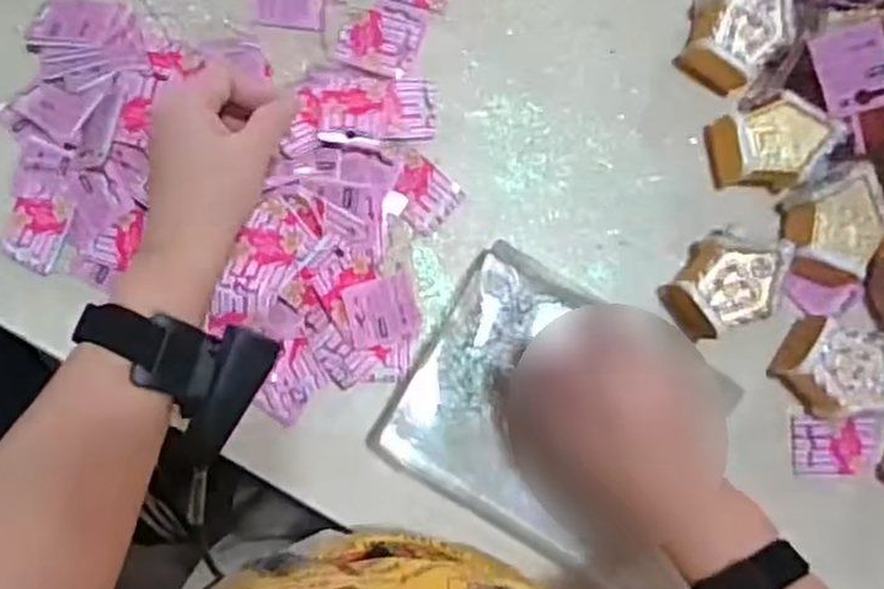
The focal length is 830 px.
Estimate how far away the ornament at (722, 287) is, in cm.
61.0
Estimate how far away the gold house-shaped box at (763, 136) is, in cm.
62.6
